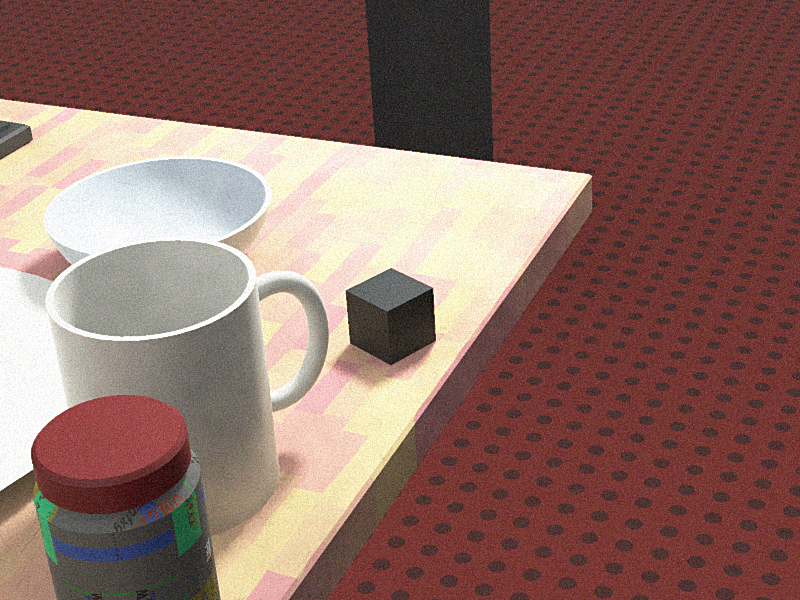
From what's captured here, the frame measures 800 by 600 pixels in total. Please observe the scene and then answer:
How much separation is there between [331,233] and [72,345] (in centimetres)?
30.6

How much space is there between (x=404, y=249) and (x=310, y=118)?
2.380m

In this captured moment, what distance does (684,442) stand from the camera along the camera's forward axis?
2045 mm

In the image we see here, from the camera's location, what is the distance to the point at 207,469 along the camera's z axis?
599mm

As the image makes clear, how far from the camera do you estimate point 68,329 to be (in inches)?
22.51

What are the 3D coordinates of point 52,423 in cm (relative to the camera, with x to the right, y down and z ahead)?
(-12.6, 4.5, 51.0)

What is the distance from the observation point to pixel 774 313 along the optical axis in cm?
234.0

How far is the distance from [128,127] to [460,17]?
1466 millimetres

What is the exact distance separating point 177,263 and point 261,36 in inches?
122.74

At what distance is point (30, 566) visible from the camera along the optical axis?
60.5cm

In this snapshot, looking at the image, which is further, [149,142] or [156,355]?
[149,142]

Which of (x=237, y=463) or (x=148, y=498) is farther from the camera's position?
(x=237, y=463)

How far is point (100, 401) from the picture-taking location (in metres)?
0.521

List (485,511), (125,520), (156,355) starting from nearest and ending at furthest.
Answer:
(125,520) → (156,355) → (485,511)

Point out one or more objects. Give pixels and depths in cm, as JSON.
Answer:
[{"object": "block", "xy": [391, 315], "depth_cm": 71.4}, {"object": "jar", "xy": [123, 503], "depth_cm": 48.4}]

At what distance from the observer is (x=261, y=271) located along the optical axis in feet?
2.700

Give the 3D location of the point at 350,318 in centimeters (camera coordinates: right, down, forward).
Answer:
(-2.6, 1.0, 73.9)

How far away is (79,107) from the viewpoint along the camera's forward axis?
3.314 m
